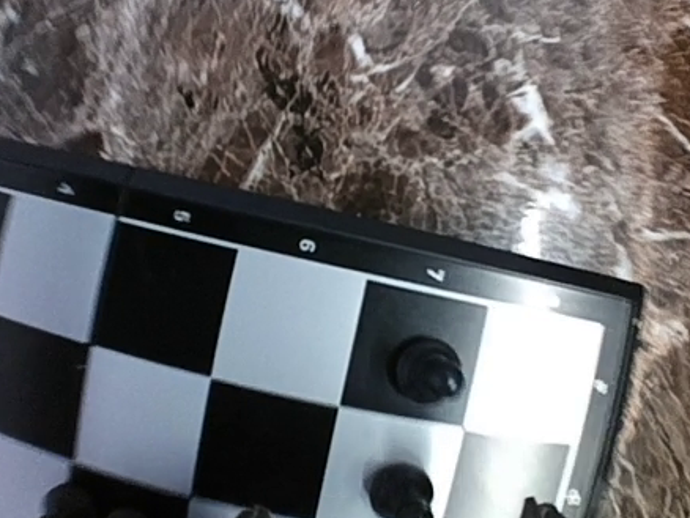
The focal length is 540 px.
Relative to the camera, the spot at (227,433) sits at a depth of 12.4 cm.
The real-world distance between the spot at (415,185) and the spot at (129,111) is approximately 8.5 cm.
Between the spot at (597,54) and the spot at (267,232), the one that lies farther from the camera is the spot at (597,54).
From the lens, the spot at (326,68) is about 14.9 cm away.
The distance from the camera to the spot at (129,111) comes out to 14.5 cm.
